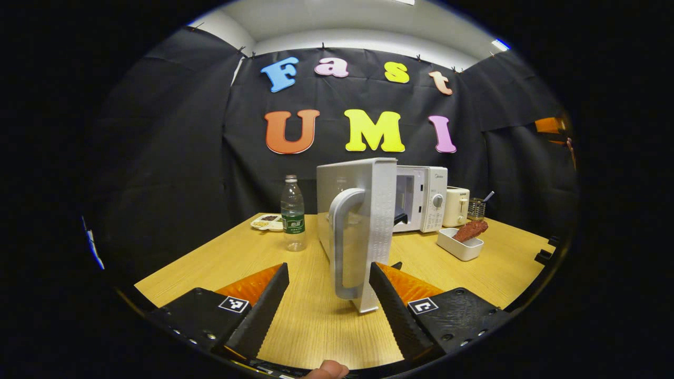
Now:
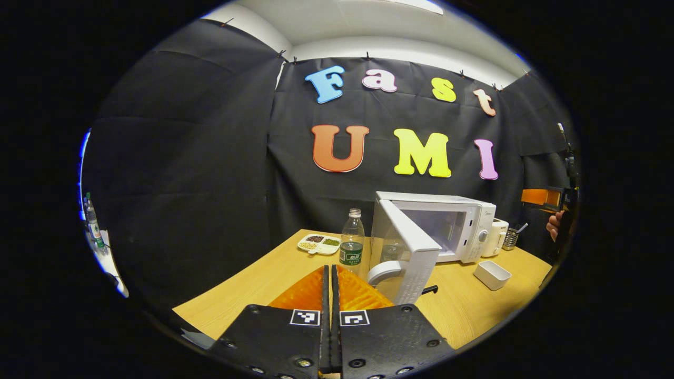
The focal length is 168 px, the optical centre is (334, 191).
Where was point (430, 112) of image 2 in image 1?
[382, 93]
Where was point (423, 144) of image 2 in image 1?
[374, 122]
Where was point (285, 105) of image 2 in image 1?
[240, 96]
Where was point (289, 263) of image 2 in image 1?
[241, 241]
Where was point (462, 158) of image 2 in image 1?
[415, 133]
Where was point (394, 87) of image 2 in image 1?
[345, 72]
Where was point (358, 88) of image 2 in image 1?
[310, 75]
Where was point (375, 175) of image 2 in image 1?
[327, 153]
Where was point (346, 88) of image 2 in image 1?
[299, 77]
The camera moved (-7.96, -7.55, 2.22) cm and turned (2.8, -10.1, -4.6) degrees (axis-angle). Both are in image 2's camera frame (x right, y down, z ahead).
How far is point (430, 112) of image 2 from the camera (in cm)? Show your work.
In image 1: (382, 93)
Lens distortion: too large to triangulate
Depth ~ 74.9 cm
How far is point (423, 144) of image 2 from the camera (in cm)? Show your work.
In image 1: (374, 122)
Lens distortion: too large to triangulate
Depth ~ 76.9 cm
